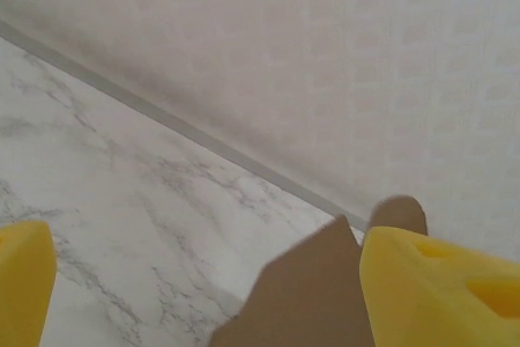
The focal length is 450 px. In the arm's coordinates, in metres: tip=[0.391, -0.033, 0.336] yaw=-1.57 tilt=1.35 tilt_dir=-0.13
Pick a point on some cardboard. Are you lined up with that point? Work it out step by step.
Cardboard: at (301, 331)
Spot straight below the gripper: below the picture
Error right in the picture ~ 0.163 m
Error up in the picture ~ 0.061 m
Picture right, in the arm's axes = (cos(yaw), sin(yaw)) = (cos(-1.57), sin(-1.57)) = (0.001, -1.000)
Picture up, in the arm's axes = (-sin(yaw), cos(yaw)) = (1.000, 0.001)
Move = error right * picture right + error up * picture up = 0.163 * (0.001, -1.000) + 0.061 * (1.000, 0.001) = (0.061, -0.163) m
Target = tip + move = (0.391, -0.033) + (0.061, -0.163) = (0.452, -0.196) m
Distance to move = sqrt(0.061**2 + (-0.163)**2) = 0.174 m
Lined up (within 0.02 m)? 0.174 >= 0.02, so no
